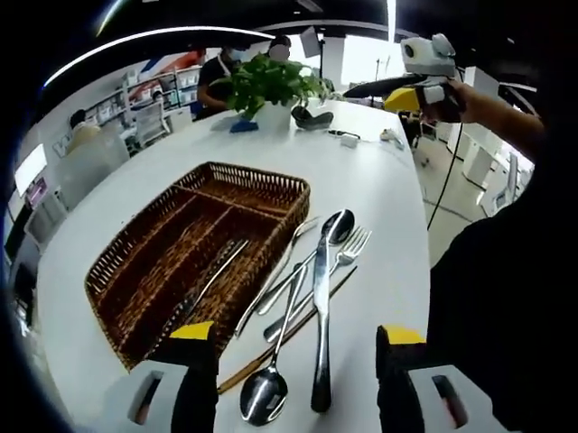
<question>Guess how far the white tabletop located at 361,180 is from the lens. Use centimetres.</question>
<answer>about 40.7 cm</answer>
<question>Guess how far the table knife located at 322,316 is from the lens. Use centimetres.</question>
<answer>about 20.3 cm</answer>
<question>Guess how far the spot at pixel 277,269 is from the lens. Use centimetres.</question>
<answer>about 24.6 cm</answer>
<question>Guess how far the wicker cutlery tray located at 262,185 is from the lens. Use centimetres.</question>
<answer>about 34.4 cm</answer>
